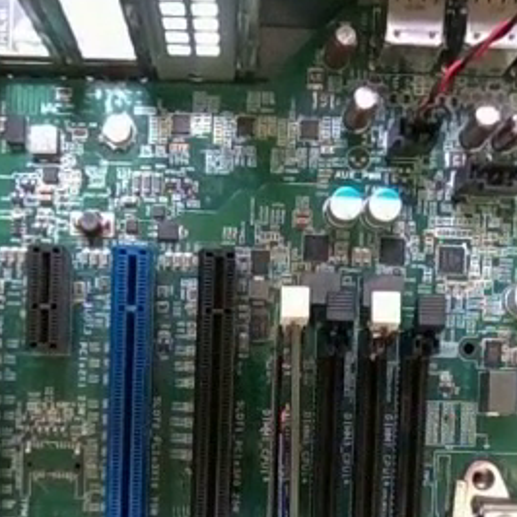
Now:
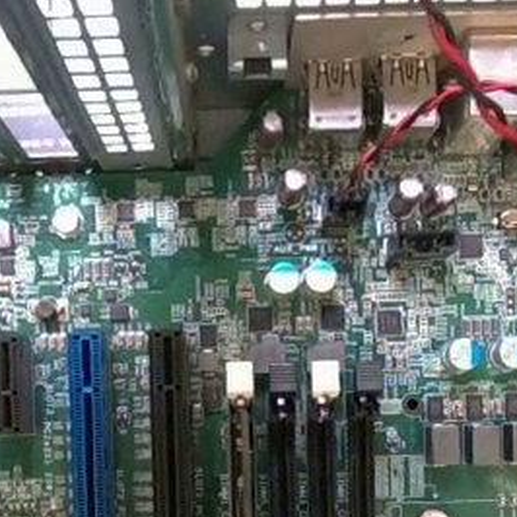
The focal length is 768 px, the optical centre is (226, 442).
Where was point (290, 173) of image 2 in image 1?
[361, 92]
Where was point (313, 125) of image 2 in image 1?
[391, 39]
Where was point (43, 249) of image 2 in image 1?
[90, 159]
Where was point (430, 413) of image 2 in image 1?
[487, 358]
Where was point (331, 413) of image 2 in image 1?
[386, 349]
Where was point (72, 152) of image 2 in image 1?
[132, 55]
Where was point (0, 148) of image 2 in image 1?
[56, 45]
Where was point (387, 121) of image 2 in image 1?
[469, 40]
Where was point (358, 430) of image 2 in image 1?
[411, 371]
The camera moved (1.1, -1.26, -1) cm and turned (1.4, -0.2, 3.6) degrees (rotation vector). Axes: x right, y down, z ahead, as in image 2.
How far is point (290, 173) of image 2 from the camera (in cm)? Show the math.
Match in image 1: (361, 92)
Lens distortion: small
Corrected for the turn = (361, 92) rotated by (-1.4, 0.2, -3.6) degrees = (341, 106)
Parallax in y = 106 - 173 = -67 px
Pixels from centre = 106 - 442 = -336 px
Depth = (focal length * move down - pixels from centre * move ahead) / parallax = (768 * (-1.26) - (-336) * (-1)) / (-67) = (-967.68 - 336) / (-67) = -1303.68 / (-67) = 19.5 cm
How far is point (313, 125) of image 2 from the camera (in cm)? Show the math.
Match in image 1: (391, 39)
Lens distortion: small
Corrected for the turn = (391, 39) rotated by (-1.4, 0.2, -3.6) degrees = (367, 53)
Parallax in y = 53 - 125 = -72 px
Pixels from centre = 53 - 442 = -389 px
Depth = (focal length * move down - pixels from centre * move ahead) / parallax = (768 * (-1.26) - (-389) * (-1)) / (-72) = (-967.68 - 389) / (-72) = -1356.68 / (-72) = 18.8 cm
